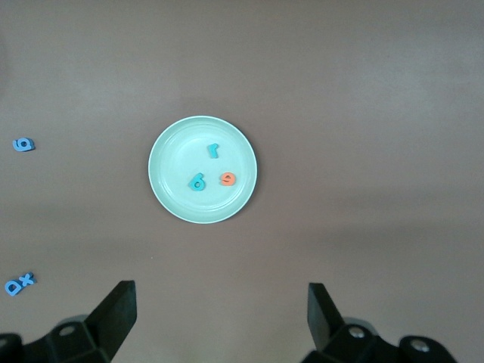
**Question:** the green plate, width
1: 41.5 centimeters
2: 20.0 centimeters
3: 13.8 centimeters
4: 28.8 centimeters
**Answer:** 2

